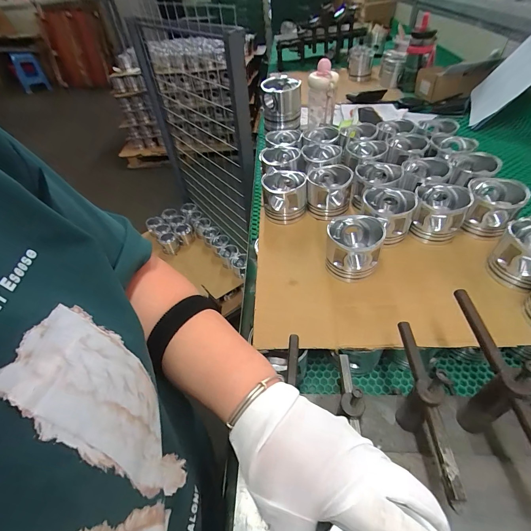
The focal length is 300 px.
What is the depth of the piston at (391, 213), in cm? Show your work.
Endpoints: (388, 188), (388, 244)
Real size ≈ 9.9 cm
Apparent size = 244 - 188 = 56 px
Depth = focal length × real size / apparent size = 300 × 9.9 / 56 = 53.0 cm
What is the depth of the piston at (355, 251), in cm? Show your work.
Endpoints: (355, 214), (355, 280)
Real size ≈ 10.4 cm
Apparent size = 280 - 214 = 66 px
Depth = focal length × real size / apparent size = 300 × 10.4 / 66 = 47.3 cm
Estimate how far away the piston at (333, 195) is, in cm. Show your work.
Endpoints: (329, 165), (329, 220)
Real size ≈ 10.7 cm
Apparent size = 220 - 165 = 55 px
Depth = focal length × real size / apparent size = 300 × 10.7 / 55 = 58.4 cm
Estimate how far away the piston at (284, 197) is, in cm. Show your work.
Endpoints: (284, 170), (284, 224)
Real size ≈ 10.7 cm
Apparent size = 224 - 170 = 54 px
Depth = focal length × real size / apparent size = 300 × 10.7 / 54 = 59.4 cm
